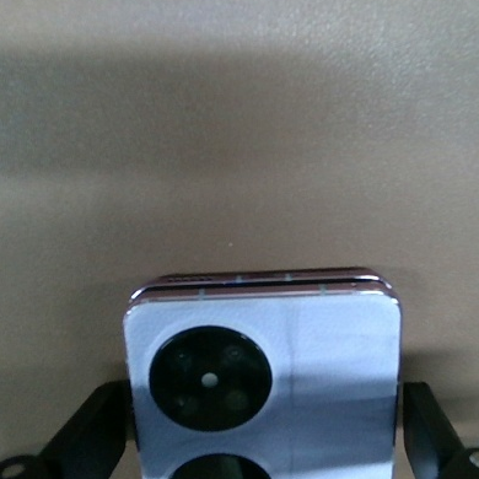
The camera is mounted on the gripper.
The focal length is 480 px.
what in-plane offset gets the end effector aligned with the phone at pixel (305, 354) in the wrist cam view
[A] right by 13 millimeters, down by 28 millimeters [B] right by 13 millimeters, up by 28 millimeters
[B] right by 13 millimeters, up by 28 millimeters

